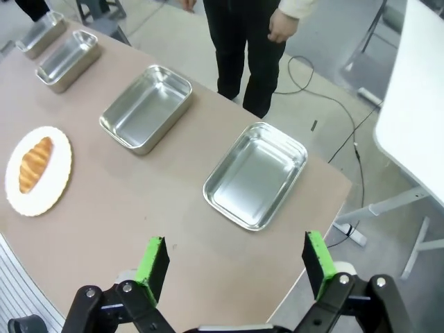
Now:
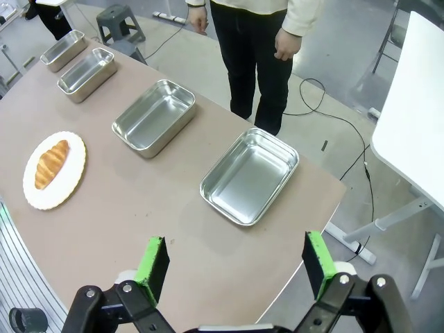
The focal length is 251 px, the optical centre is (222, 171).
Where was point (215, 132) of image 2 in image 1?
[214, 124]
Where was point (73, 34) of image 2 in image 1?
[51, 15]
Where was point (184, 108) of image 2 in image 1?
[180, 98]
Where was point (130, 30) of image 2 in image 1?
[110, 6]
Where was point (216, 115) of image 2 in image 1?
[213, 105]
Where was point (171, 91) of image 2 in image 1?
[163, 77]
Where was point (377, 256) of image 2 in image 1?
[368, 237]
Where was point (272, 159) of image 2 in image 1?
[276, 155]
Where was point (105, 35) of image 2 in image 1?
[84, 13]
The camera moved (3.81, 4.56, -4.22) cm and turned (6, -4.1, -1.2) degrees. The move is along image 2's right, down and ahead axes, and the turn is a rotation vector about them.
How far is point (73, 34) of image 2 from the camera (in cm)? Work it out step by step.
Match in image 1: (51, 15)
Lens distortion: too large to triangulate
Estimated depth ≈ 77.0 cm
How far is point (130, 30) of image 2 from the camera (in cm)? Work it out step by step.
Match in image 1: (110, 6)
Lens distortion: too large to triangulate
Estimated depth ≈ 225.1 cm
